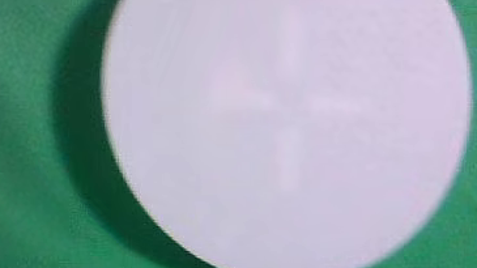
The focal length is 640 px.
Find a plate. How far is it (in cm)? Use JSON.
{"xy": [286, 97], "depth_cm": 21.6}
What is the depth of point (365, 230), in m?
0.22
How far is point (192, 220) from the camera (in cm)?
22.0
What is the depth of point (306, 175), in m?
0.22
